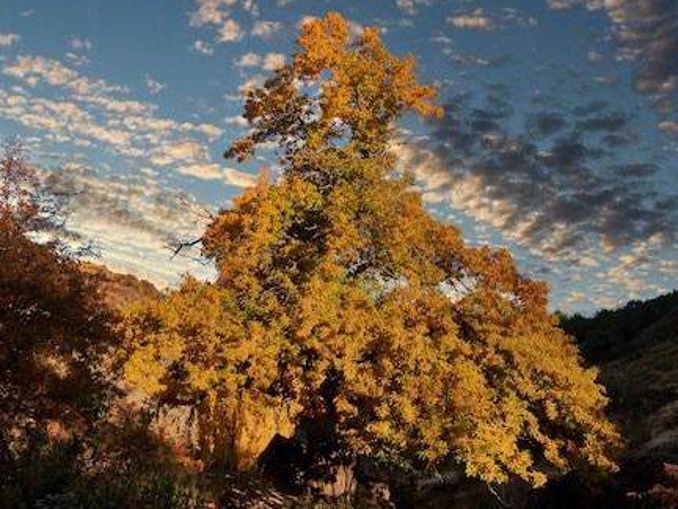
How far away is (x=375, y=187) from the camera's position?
1859 centimetres

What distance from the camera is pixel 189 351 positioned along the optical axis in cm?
1654

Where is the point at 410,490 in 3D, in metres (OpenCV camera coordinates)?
(2.59, 8.53, 22.24)

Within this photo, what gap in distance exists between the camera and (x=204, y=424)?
17213 millimetres

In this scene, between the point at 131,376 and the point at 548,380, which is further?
the point at 548,380

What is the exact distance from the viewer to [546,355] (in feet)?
59.3

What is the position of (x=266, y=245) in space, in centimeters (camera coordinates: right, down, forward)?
(-207, -25, 1795)

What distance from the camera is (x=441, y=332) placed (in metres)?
17.6

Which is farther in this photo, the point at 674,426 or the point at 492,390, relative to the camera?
the point at 674,426

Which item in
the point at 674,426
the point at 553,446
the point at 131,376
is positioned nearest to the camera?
the point at 131,376

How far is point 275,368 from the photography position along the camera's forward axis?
16033mm

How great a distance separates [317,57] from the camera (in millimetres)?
19416

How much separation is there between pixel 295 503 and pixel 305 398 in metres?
4.19

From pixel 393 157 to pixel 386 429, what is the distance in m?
9.46

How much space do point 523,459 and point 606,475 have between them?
4063mm

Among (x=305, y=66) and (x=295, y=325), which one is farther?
(x=305, y=66)

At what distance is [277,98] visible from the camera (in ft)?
64.9

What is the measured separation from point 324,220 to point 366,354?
14.8ft

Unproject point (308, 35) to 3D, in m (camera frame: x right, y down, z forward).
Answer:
(-0.94, -6.89, 19.69)

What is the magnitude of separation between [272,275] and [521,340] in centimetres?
744

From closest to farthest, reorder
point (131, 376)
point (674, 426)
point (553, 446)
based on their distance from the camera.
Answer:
point (131, 376)
point (553, 446)
point (674, 426)

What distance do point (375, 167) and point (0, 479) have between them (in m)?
12.5

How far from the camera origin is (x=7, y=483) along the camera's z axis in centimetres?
974
